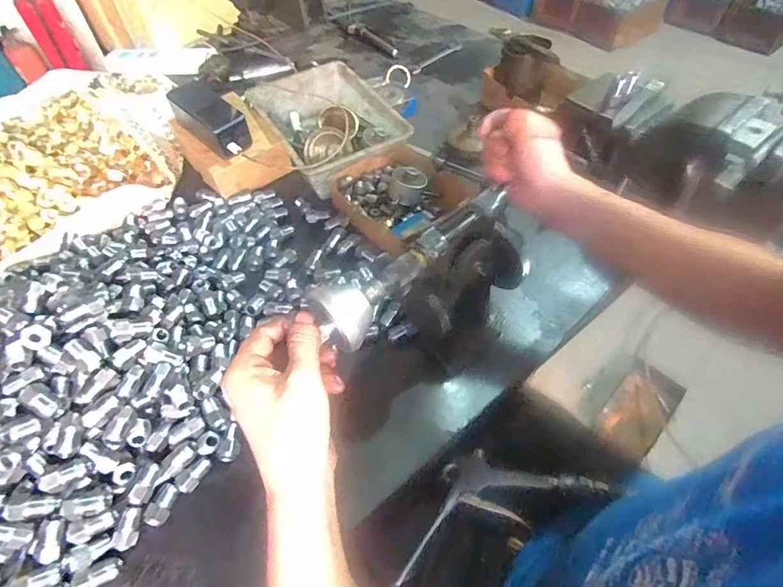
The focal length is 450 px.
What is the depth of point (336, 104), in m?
0.665
